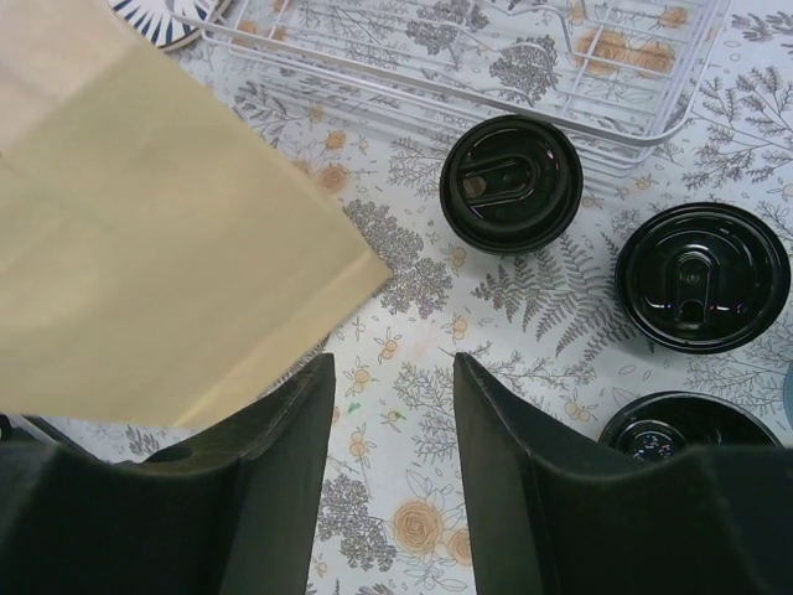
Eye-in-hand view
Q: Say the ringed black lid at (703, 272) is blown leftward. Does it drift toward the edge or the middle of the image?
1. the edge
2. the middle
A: 2
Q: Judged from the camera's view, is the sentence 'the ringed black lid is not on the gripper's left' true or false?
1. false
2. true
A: 2
